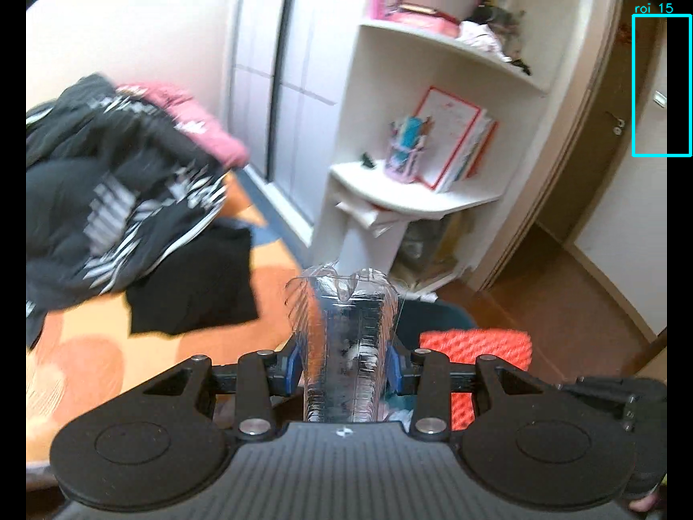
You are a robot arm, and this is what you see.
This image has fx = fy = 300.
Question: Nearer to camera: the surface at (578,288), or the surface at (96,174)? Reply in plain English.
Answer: Out of the surface at (578,288) and the surface at (96,174), closest to the camera is the surface at (96,174).

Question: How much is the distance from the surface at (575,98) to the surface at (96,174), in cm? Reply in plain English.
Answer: From the surface at (575,98) to the surface at (96,174) it is 121.7 cm.

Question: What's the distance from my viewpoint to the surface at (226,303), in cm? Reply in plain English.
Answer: As far as I can tell, the surface at (226,303) is 43.0 cm from the camera.

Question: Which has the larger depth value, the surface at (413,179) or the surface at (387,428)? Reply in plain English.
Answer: Comparing the surface at (387,428) and the surface at (413,179), the more distant object is the surface at (413,179).

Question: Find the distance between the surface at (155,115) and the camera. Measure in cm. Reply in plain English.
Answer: From where the picture was taken, the surface at (155,115) is about 43.0 cm away.

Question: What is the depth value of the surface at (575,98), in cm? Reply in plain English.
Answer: The z-distance from the camera to the surface at (575,98) is 60.6 cm.

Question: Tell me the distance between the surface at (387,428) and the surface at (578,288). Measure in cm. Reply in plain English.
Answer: The Euclidean distance from the surface at (387,428) to the surface at (578,288) measures 193.4 cm.

